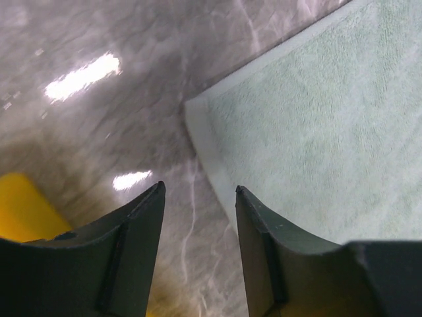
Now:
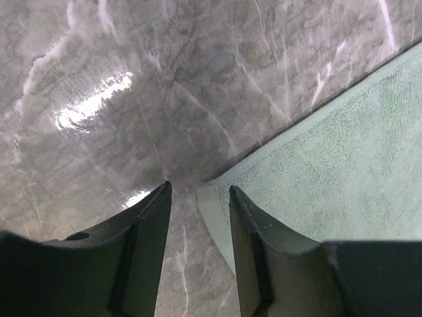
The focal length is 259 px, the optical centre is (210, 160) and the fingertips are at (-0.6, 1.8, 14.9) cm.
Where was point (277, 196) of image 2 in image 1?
[269, 119]
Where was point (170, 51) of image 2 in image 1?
out of view
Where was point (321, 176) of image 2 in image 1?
[314, 100]
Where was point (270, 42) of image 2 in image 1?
out of view
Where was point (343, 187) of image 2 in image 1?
[335, 114]
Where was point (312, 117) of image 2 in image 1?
[308, 31]
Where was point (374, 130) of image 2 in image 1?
[370, 54]
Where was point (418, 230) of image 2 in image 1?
[404, 171]
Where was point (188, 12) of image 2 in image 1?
out of view
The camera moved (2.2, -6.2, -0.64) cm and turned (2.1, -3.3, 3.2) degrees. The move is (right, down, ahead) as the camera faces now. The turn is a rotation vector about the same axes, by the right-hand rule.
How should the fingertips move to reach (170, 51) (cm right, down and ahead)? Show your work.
In image 1: out of view, so can't triangulate
Depth ≈ 13.9 cm
Right of the camera = (x - centre x) · depth / focal length = (170 - 210) · 13.9 / 259 = -2.1 cm
Down from the camera = (y - centre y) · depth / focal length = (51 - 160) · 13.9 / 259 = -5.8 cm
Offset = (right, down, depth) - fingertips = (-2.1, -5.8, 13.9) - (-0.6, 1.8, 14.9) = (-1.5, -7.6, -1.0) cm
Between the fingers? no
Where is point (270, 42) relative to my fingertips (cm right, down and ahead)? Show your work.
In image 1: out of view, so can't triangulate
Depth ≈ 14.8 cm
Right of the camera = (x - centre x) · depth / focal length = (270 - 210) · 14.8 / 259 = 3.4 cm
Down from the camera = (y - centre y) · depth / focal length = (42 - 160) · 14.8 / 259 = -6.7 cm
Offset = (right, down, depth) - fingertips = (3.4, -6.7, 14.8) - (-0.6, 1.8, 14.9) = (4.0, -8.5, -0.1) cm
Between the fingers? no
